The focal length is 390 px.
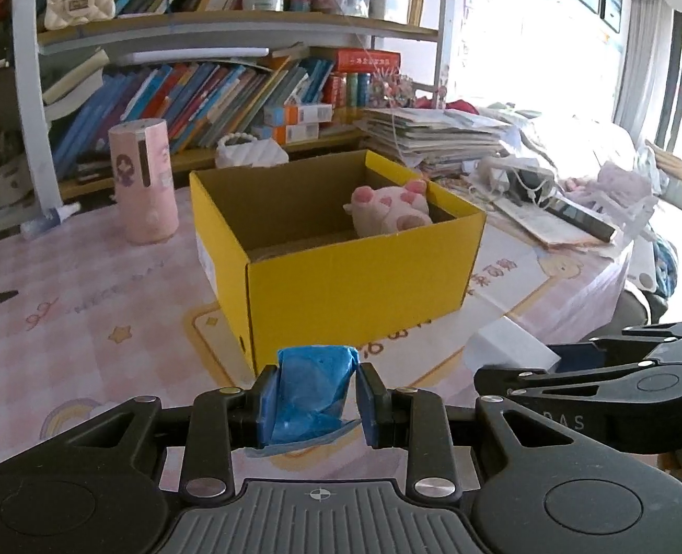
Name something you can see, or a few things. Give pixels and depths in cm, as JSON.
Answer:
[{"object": "pink plush toy", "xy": [389, 211], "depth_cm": 39.6}, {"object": "bookshelf", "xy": [237, 39], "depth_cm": 75.5}, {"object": "pink cylinder", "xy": [146, 183], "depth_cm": 46.0}, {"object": "yellow cardboard box", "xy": [352, 279], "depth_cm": 31.8}, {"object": "blue plastic roll", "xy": [313, 397], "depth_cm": 13.6}, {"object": "charger", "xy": [511, 350], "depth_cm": 21.3}]

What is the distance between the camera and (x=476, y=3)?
1256mm

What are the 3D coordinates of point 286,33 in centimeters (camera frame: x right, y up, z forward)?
(-13.0, 61.1, 83.7)

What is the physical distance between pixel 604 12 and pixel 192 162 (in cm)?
305.1

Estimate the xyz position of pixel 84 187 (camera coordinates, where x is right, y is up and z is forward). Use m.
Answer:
(-0.467, 0.166, 0.589)

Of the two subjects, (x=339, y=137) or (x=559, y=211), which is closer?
(x=559, y=211)

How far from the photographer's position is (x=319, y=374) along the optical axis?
139mm

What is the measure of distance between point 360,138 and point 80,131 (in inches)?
25.32

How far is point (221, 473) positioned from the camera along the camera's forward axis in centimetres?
6.3

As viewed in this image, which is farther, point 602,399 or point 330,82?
point 330,82

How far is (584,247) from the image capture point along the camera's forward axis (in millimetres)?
598

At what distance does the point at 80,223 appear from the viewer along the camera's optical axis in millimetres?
551

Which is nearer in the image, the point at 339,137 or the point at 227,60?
the point at 227,60

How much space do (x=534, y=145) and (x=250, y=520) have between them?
5.564 ft

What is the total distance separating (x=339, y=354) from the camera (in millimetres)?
144

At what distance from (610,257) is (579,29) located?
2227mm

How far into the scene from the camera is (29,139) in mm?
465

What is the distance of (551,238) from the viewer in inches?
23.55
